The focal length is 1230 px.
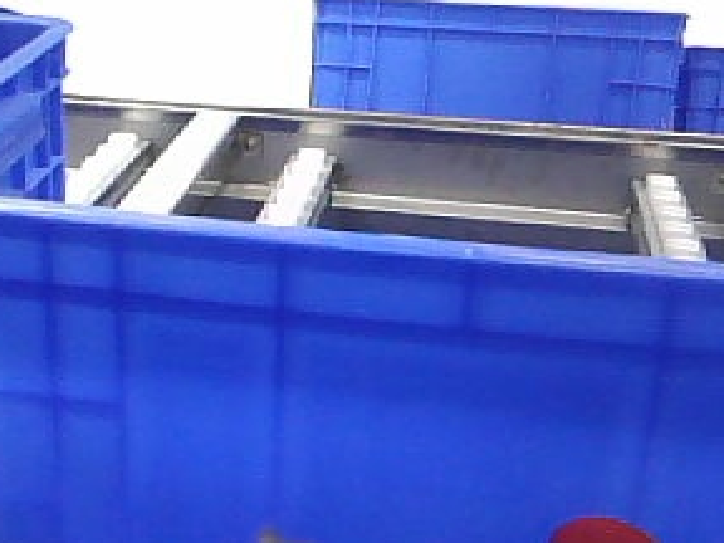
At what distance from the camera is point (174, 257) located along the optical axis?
0.437 meters

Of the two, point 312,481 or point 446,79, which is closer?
point 312,481

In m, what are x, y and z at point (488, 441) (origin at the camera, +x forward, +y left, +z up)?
(0.448, -0.046, -0.061)

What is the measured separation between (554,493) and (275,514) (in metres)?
0.105

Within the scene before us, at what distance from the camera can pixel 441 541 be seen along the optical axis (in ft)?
1.532

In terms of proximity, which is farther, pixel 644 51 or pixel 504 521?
pixel 644 51

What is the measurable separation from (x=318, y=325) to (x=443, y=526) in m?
0.093

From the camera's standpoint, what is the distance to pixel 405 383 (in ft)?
1.455

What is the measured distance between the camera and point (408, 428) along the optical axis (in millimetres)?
450

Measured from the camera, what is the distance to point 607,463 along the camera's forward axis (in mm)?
447

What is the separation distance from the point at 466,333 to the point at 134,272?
12.1 cm

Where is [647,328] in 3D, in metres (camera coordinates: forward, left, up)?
(0.425, -0.096, -0.019)

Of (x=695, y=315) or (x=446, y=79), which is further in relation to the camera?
(x=446, y=79)

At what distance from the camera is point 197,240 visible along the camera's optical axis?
0.433m

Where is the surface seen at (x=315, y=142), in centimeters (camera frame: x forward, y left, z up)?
(92.5, 3.5, 9.7)

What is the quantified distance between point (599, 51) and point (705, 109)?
135mm

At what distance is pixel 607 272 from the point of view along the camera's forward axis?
41.9 cm

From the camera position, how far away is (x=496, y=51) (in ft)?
3.339

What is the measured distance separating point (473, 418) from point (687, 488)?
7.9cm

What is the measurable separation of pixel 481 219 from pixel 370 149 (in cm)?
9.7

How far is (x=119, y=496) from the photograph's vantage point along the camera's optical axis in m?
0.479
